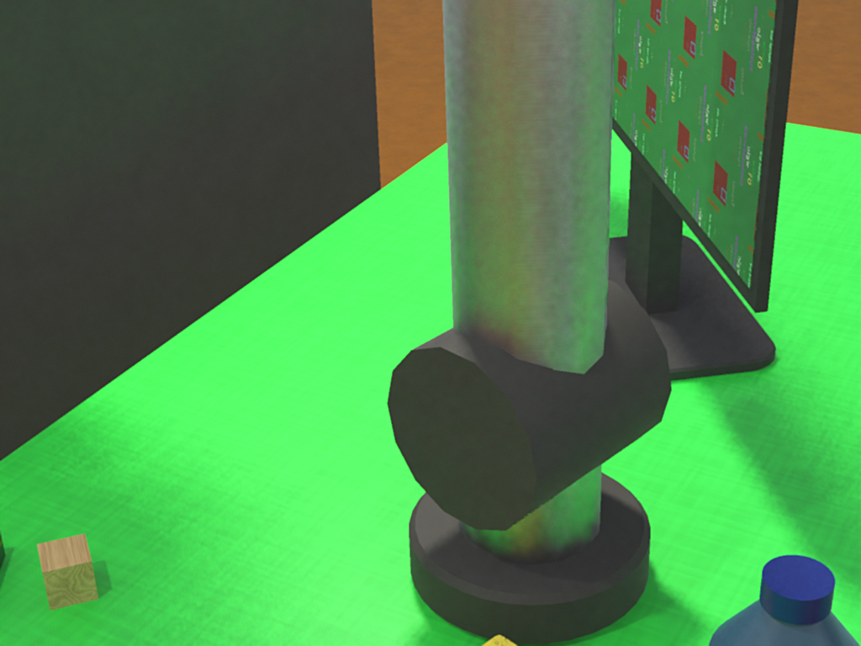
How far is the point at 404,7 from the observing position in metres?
4.71

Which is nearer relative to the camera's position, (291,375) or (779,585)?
(779,585)

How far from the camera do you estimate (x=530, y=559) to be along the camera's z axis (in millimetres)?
789

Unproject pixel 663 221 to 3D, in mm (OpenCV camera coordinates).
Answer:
(171, -74, 1052)

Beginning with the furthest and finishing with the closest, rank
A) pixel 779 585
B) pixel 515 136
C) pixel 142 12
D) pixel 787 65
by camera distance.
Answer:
pixel 142 12 → pixel 787 65 → pixel 515 136 → pixel 779 585

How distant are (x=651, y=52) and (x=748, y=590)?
0.37m

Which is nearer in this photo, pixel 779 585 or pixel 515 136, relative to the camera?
pixel 779 585

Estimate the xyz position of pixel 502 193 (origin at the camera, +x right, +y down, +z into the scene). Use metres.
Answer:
(0.034, -0.062, 0.688)

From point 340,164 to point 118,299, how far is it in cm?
39.4

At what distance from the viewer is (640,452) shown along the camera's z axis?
0.94 m

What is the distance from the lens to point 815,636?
59.6 cm

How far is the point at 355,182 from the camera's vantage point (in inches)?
66.95

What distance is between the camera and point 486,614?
0.78 metres

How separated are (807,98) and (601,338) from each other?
331.2 centimetres

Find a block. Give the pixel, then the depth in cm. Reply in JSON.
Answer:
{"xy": [67, 571], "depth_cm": 81.4}

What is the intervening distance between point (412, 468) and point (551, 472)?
9.5 cm

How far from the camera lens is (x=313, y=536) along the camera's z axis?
34.49 inches

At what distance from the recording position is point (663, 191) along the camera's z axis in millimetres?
980
